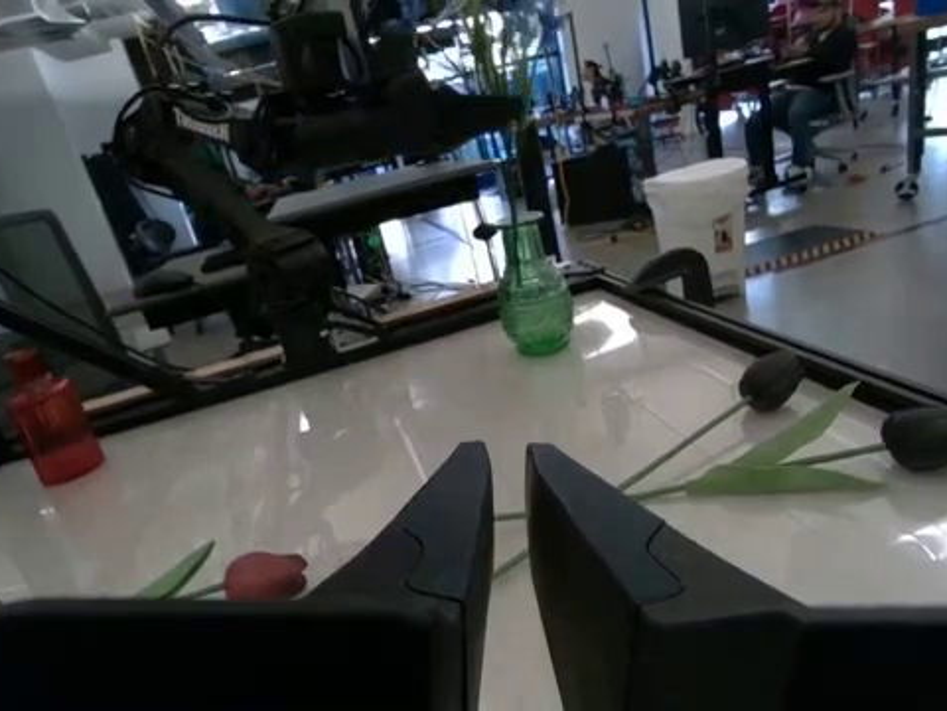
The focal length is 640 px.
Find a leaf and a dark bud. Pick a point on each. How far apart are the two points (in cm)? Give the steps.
Leaf: at (813, 423), depth: about 36.9 cm
Dark bud: at (932, 435), depth: about 34.4 cm
Gap in the image plane: about 5.2 cm
Depth gap = 36.9 - 34.4 = 2.5 cm
Distance = sqrt(gap in the image plane^2 + depth gap^2) = sqrt(5.2^2 + 2.5^2) = 5.8 cm
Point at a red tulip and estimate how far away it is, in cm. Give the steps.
Location: (261, 573)
Edges: (225, 575), (304, 575)
Apparent span = 304 - 225 = 79 px
True span: about 4.4 cm
Depth = focal length * true span / apparent span = 640 * 4.4 / 79 = 35.6 cm
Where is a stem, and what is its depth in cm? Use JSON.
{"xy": [853, 453], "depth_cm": 37.4}
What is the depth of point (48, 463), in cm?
60.2
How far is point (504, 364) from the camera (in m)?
0.640
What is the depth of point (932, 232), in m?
3.313
